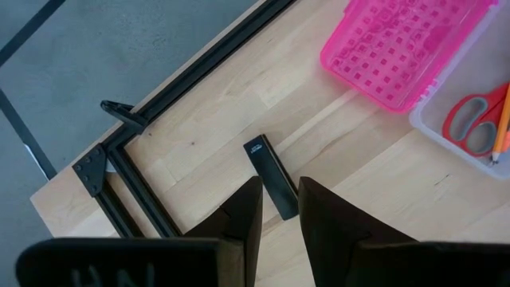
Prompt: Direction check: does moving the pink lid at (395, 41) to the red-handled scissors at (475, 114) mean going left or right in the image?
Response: right

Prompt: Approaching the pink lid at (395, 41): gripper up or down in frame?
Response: up

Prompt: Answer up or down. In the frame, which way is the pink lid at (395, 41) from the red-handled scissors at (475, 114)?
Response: up

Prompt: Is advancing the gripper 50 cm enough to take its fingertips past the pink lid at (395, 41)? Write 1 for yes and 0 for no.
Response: 1

